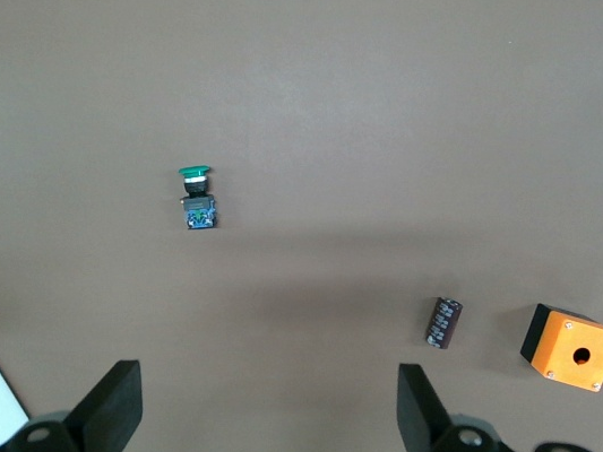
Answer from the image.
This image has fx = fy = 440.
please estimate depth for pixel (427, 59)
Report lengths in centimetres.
54.5

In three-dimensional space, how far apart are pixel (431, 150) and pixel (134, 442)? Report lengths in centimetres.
58.3

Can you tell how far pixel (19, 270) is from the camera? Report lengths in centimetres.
60.1

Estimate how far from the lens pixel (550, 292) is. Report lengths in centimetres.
58.5

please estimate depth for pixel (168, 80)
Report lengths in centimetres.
55.8

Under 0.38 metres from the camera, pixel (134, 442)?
No.

